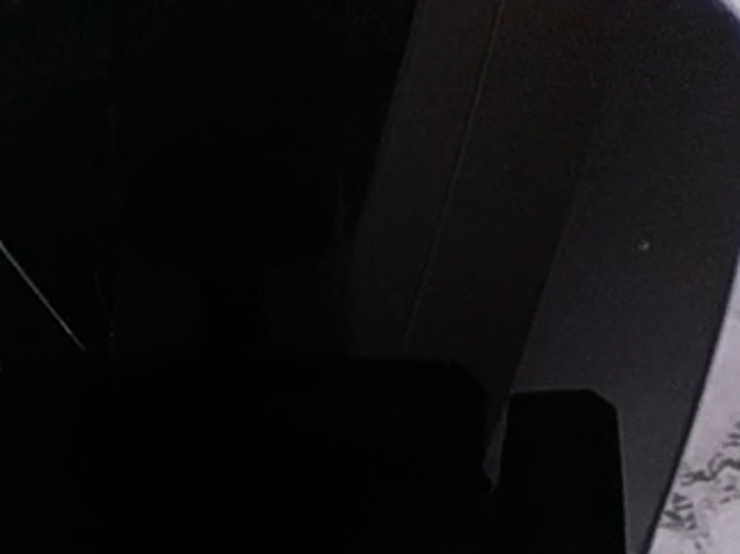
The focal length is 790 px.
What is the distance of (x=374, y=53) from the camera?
0.211 ft

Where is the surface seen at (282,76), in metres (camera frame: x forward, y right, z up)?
(0.063, -0.007, 0.017)

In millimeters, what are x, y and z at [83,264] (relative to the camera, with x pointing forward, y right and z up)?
(64, -24, 1)

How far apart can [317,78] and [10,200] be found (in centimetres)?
2.8

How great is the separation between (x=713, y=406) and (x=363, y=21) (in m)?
0.054

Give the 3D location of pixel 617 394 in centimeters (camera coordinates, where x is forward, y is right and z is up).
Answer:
(7.7, 2.5, -1.1)

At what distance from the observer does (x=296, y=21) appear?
6.3 cm

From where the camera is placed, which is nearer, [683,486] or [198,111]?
[198,111]

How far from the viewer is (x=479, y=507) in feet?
0.253

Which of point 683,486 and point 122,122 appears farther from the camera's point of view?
point 683,486

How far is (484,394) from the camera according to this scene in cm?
7.4

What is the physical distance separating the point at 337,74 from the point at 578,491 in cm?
4.8

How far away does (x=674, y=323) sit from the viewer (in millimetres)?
76

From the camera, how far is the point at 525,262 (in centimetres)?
7.1

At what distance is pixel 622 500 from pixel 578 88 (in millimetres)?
43

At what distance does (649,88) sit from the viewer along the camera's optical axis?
0.069 meters

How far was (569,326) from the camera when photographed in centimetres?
7.4

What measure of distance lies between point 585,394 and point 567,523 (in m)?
0.015

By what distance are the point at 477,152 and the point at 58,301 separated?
3.9cm

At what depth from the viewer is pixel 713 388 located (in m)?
0.080
